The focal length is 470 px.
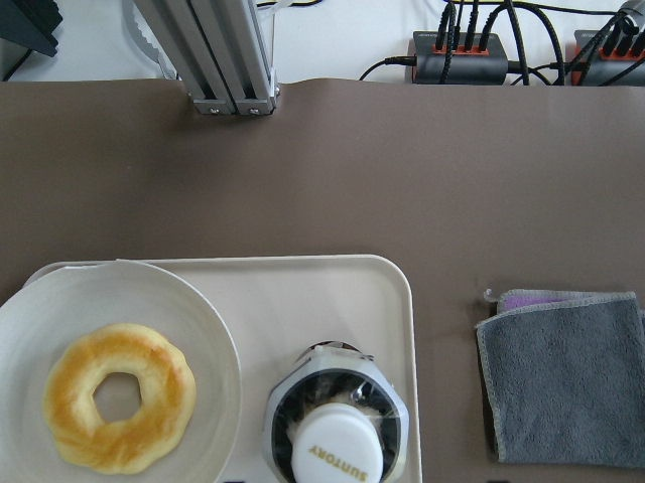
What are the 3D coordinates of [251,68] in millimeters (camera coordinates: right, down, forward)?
(-51, -121, 329)

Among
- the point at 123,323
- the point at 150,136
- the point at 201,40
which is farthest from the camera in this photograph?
the point at 150,136

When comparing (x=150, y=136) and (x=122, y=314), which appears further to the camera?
(x=150, y=136)

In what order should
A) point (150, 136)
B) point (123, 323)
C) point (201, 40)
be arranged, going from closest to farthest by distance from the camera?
point (201, 40) → point (123, 323) → point (150, 136)

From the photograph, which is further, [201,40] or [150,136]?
[150,136]

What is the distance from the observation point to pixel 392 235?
37.9 centimetres

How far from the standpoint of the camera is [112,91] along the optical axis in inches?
15.91

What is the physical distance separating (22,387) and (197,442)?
138mm

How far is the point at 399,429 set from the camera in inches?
9.46

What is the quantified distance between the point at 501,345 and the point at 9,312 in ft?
1.201

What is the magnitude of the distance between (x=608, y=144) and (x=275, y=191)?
281 millimetres

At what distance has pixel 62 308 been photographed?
1.164ft

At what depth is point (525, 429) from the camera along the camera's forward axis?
344mm

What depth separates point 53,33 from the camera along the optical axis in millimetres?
528

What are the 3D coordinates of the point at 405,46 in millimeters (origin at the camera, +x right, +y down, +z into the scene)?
(91, -216, 519)

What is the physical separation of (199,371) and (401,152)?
0.786 feet

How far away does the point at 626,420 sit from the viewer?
34.4 centimetres

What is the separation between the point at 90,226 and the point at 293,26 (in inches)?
12.35

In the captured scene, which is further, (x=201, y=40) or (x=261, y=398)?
(x=261, y=398)

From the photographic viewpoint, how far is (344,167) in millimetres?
389

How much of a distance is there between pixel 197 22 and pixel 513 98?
0.265m

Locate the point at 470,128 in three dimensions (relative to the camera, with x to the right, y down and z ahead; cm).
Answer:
(12.3, -9.4, 39.3)

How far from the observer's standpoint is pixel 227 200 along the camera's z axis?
0.386 m
